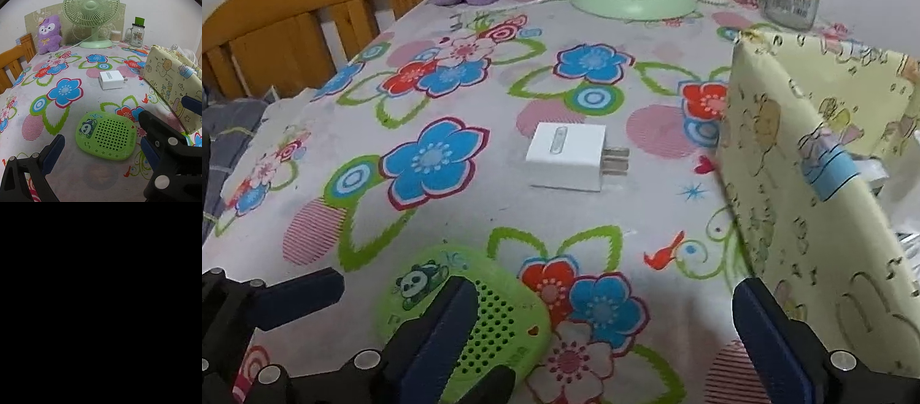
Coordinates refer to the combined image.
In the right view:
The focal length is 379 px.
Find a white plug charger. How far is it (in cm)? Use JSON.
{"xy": [570, 157], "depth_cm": 21.9}
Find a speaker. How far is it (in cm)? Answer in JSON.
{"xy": [491, 314], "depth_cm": 16.6}
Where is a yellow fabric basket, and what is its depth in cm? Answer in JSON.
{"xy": [792, 191], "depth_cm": 13.9}
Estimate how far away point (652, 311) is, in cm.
17.7
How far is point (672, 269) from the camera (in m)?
0.194
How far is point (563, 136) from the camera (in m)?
0.232
